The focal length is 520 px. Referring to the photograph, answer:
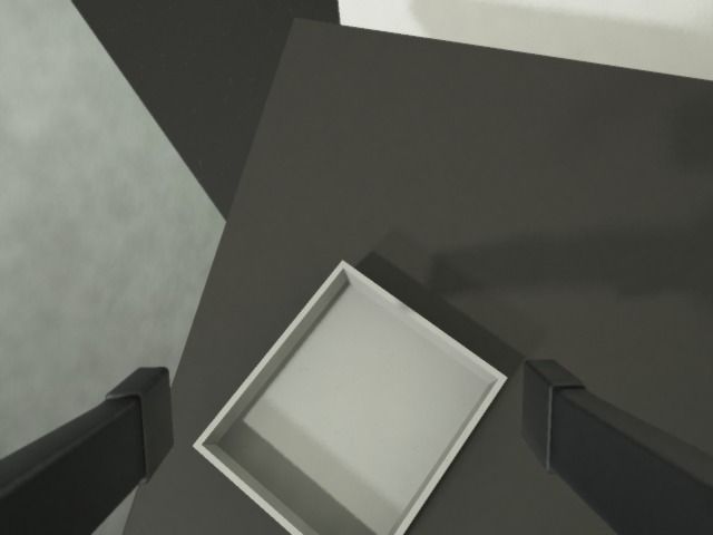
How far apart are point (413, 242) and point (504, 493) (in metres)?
0.16

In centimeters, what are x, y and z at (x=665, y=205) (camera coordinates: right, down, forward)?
(20.1, -4.0, 33.7)

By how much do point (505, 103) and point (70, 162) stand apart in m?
0.40

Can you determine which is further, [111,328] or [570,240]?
[111,328]

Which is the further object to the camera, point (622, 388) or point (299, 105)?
point (299, 105)

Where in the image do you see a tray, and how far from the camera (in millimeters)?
(350, 414), 302 millimeters

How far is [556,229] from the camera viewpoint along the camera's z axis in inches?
13.22

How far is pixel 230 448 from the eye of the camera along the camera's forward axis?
0.30 m

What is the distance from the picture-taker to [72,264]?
0.54 meters

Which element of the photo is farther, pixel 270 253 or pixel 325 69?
pixel 325 69

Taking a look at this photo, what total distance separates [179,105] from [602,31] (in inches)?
43.52

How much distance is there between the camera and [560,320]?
31.7cm

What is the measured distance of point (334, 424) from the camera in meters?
0.30

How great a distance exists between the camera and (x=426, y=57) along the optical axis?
0.38m

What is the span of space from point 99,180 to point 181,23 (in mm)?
1085

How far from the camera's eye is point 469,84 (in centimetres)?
37.4

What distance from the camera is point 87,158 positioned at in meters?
0.52

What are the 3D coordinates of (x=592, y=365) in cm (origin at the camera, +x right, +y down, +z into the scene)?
(14.0, 5.8, 30.7)
